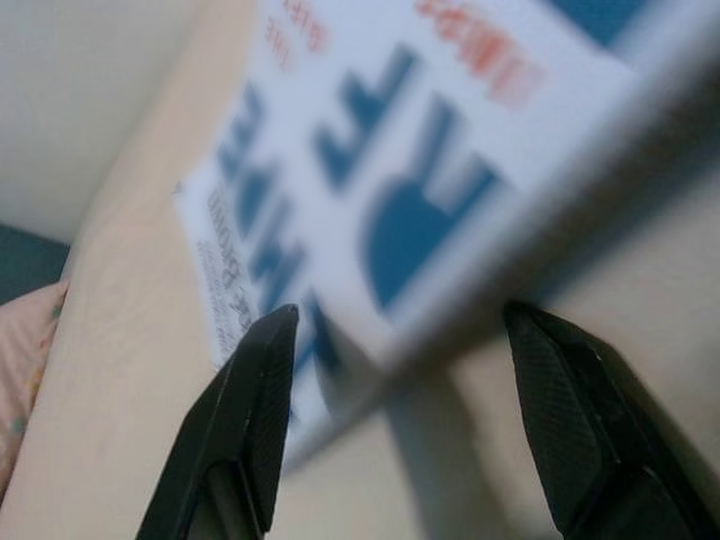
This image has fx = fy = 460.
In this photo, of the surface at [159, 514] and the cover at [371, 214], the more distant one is the cover at [371, 214].
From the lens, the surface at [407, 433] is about 10.9 cm away.
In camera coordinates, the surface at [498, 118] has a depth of 8.0 cm.
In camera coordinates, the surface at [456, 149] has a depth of 8.8 cm.
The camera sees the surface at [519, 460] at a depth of 9.3 cm.
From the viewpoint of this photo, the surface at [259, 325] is 9.4 cm away.
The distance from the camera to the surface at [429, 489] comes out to 10.3 cm.
